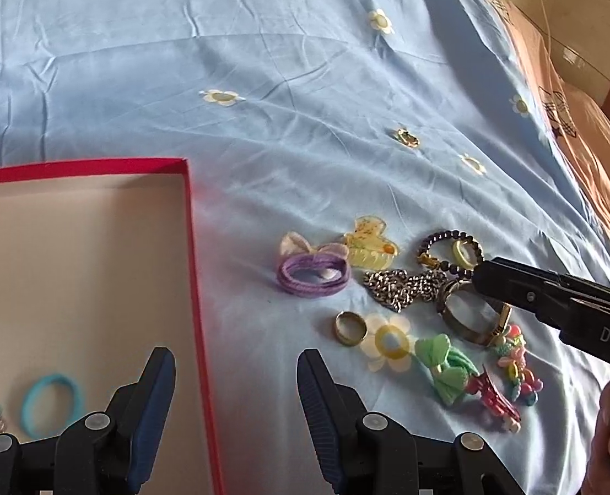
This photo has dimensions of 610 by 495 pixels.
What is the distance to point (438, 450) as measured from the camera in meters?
0.067

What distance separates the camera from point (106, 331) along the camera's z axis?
0.163 meters

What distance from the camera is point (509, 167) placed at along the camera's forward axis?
510 mm

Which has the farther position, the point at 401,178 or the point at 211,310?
the point at 401,178

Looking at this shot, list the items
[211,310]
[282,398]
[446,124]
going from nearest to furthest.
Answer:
[282,398], [211,310], [446,124]

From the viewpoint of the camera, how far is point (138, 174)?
0.776 feet

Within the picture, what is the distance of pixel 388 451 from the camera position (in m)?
0.063

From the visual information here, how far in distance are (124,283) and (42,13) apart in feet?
1.237

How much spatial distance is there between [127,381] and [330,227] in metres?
0.181

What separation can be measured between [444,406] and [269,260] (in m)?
0.151

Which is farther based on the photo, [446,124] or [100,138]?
[446,124]

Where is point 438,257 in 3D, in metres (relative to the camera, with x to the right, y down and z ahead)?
(0.116, 0.007, 0.276)

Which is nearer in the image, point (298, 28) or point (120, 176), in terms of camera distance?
point (120, 176)

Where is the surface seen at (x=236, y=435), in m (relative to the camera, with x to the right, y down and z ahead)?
(-0.031, 0.093, 0.146)

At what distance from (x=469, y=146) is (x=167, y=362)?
0.516 metres

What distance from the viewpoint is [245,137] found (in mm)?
307

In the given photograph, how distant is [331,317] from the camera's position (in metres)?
0.212

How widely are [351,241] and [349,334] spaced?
0.062 meters

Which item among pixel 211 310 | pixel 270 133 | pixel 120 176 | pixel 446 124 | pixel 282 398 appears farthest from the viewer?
pixel 446 124

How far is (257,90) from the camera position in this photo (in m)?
0.377

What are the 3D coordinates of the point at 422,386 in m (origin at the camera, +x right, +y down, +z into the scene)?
(0.077, 0.083, 0.190)

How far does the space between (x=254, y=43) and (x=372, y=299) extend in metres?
0.367

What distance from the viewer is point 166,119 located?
0.971ft
